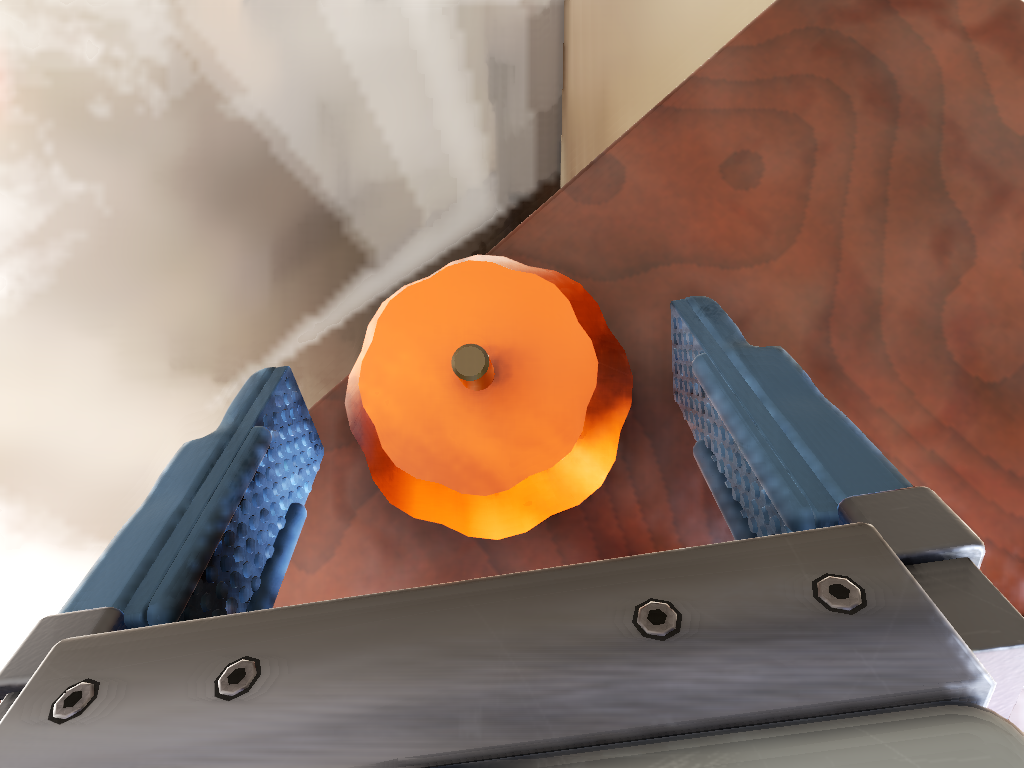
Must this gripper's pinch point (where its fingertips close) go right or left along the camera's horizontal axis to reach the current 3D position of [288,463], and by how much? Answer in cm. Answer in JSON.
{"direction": "left", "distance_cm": 4.5}

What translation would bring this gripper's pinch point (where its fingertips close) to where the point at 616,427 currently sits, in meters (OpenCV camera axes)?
(0.033, 0.012, -0.005)

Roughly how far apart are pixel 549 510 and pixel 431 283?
0.062 meters

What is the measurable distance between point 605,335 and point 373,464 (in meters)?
0.066

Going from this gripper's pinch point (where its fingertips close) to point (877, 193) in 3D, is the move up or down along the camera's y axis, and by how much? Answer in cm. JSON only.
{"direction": "up", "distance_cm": 5.8}

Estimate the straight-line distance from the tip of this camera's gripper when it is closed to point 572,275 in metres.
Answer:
0.053

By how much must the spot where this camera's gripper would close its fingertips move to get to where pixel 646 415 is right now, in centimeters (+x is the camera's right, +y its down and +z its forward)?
(4.6, 1.0, 2.3)

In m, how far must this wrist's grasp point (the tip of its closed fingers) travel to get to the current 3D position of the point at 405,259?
0.445

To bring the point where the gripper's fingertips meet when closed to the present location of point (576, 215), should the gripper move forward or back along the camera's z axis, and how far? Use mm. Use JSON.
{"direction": "forward", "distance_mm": 37}

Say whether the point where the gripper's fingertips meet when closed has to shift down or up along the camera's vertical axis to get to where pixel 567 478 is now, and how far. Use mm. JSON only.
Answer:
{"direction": "down", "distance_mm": 23}

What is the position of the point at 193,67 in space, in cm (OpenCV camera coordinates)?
(-15.1, -15.0, 28.2)

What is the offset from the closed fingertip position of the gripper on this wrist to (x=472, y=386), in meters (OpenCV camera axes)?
(-0.002, 0.002, -0.024)

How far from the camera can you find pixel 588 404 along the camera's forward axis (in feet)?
0.433

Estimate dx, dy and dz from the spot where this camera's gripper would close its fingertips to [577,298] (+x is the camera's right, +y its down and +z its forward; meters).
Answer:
(0.022, -0.020, -0.009)

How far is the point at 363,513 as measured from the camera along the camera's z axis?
0.177m

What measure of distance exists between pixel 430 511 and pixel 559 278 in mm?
66

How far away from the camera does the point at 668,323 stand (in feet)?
0.595

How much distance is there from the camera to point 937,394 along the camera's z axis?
0.172m

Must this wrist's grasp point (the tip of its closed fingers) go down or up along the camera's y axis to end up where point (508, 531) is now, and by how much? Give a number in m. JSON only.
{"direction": "down", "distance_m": 0.037}

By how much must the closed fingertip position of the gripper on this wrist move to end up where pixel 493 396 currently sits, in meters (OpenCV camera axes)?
(0.002, 0.004, -0.020)
